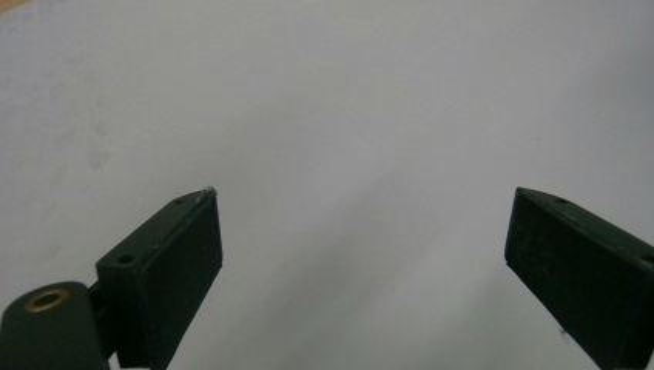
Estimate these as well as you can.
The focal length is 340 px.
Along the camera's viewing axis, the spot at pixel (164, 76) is 222 millimetres out.
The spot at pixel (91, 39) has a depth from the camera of 242 millimetres.
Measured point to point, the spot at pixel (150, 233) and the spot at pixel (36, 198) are 166 millimetres apart.
